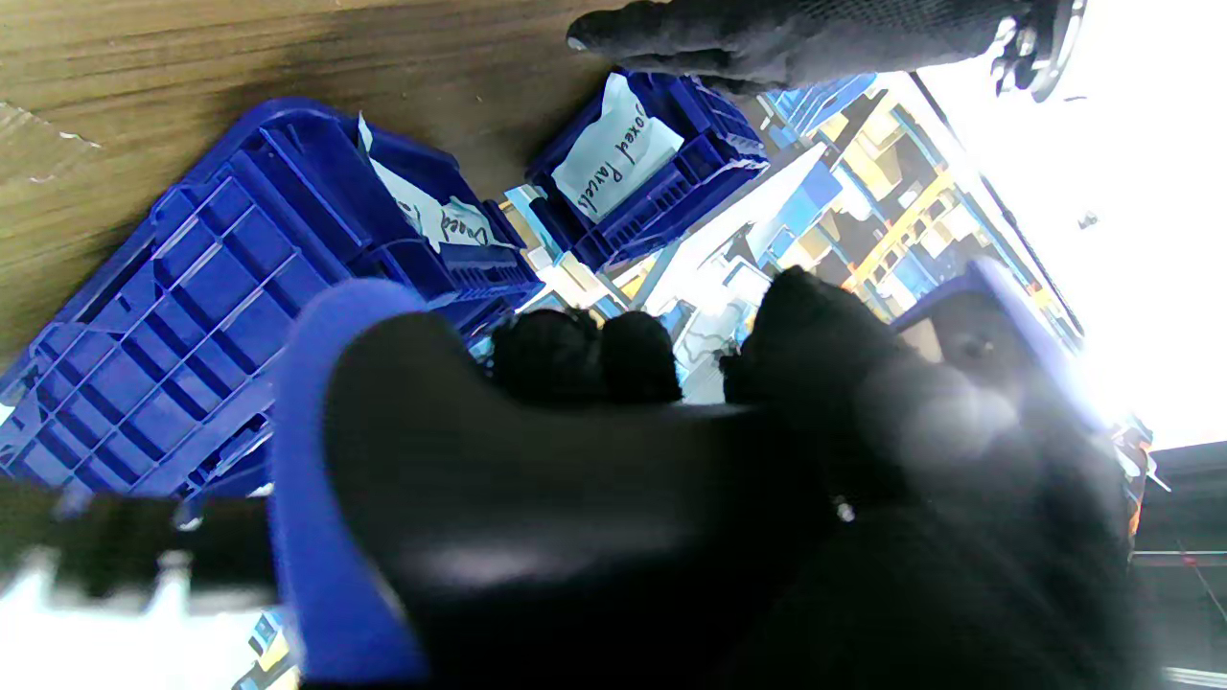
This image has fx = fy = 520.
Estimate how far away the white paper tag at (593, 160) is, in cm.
55.6
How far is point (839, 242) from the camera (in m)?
1.022
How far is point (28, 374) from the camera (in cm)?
29.9
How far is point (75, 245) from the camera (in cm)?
28.0
